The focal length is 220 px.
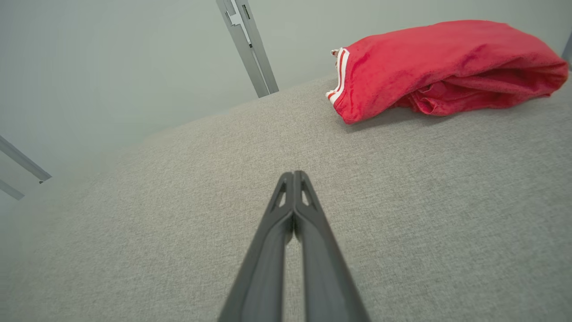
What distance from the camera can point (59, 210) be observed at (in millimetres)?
344

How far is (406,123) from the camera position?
239 millimetres

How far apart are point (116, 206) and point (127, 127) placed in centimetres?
63.0

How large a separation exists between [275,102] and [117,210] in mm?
284

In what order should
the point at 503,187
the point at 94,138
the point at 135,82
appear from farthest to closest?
the point at 94,138, the point at 135,82, the point at 503,187

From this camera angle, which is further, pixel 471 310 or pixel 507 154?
pixel 507 154

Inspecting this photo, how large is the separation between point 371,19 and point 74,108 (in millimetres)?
1001

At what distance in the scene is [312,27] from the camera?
0.626 m

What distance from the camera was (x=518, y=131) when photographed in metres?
0.192

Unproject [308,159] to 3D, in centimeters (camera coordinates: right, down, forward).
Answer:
(2.7, -0.2, 24.2)

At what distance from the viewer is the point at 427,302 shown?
0.130 meters

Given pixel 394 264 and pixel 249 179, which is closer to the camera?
pixel 394 264

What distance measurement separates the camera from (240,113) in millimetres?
399

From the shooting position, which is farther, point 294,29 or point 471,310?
point 294,29

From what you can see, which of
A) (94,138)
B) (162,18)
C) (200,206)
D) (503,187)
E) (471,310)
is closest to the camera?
(471,310)

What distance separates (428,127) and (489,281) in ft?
0.489

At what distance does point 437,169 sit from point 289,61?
0.601 meters

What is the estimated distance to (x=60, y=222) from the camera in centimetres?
31.4

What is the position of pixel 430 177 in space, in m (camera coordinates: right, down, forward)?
(0.125, 0.014, 0.184)

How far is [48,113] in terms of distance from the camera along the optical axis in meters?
0.736

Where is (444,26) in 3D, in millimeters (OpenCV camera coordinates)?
(192, -161, 252)

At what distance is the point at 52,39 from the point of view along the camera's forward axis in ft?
1.942

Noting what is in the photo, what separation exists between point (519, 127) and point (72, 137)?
118.7 centimetres
